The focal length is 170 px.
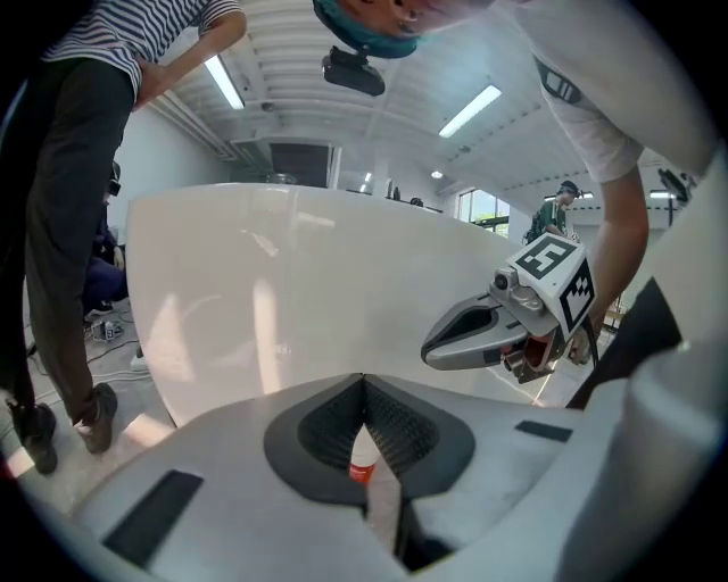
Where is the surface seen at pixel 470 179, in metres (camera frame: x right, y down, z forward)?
(2.481, -2.617, 3.206)

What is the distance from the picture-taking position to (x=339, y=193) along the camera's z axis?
0.707 ft

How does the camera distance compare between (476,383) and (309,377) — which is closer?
(309,377)

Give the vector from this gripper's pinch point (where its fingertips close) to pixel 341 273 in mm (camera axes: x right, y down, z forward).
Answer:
(-39, -78, 131)

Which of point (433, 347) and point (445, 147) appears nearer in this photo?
point (433, 347)

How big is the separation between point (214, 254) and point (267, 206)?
0.336 feet

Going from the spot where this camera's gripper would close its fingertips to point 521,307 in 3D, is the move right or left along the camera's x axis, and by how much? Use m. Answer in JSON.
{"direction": "right", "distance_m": 0.151}

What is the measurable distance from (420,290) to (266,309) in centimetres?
23.9

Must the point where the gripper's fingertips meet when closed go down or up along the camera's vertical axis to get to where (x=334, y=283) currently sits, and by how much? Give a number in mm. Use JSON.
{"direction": "up", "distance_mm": 64}

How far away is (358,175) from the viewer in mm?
3694

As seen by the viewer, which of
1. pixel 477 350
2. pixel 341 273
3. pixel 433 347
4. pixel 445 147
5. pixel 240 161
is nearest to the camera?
pixel 477 350

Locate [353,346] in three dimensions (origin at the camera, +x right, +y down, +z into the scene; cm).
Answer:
(-1.7, 8.9, 26.8)

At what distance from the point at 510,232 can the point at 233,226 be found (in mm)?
6424

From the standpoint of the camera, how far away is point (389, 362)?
29.0 centimetres

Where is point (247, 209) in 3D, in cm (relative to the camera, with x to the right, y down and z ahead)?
(-15.8, -11.0, 19.3)

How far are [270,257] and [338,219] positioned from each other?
10.7 centimetres

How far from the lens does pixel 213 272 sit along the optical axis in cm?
19.8

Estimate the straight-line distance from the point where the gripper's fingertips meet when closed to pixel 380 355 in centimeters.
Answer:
18.4

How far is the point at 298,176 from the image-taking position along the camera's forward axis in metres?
3.49

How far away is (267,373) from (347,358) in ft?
0.45

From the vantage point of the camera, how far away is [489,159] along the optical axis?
247.9 cm

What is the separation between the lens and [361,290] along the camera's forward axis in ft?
0.83

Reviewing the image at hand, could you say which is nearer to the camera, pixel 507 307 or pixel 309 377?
pixel 507 307

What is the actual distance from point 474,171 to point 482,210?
8.738 ft

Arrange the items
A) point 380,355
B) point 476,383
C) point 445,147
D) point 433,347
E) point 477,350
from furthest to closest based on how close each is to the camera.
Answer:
point 445,147, point 476,383, point 380,355, point 433,347, point 477,350

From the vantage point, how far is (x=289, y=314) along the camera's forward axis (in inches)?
9.28

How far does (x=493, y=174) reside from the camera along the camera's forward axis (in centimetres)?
288.0
